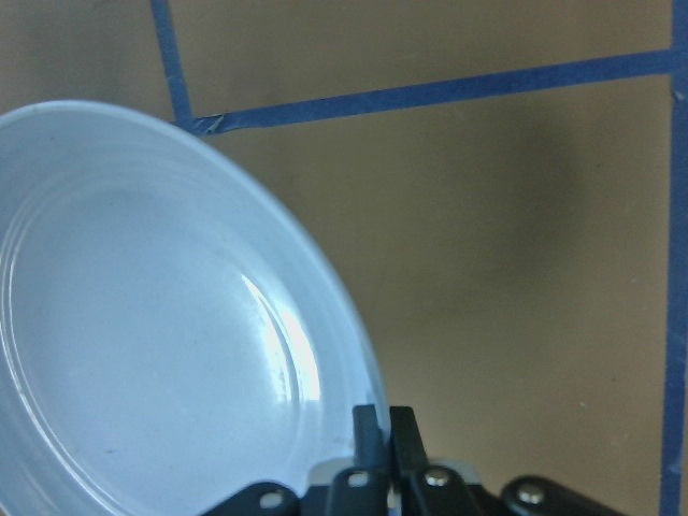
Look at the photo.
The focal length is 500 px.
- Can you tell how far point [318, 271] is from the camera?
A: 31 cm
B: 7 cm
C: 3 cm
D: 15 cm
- D
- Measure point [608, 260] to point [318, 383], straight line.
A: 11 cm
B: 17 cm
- B
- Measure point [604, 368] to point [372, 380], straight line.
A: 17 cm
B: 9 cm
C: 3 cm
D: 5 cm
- A
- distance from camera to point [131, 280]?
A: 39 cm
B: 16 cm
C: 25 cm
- B
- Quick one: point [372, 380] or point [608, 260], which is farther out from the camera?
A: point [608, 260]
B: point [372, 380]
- A
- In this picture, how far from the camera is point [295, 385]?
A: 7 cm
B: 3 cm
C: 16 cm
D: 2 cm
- C
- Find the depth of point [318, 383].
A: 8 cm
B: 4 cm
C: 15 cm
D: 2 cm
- C
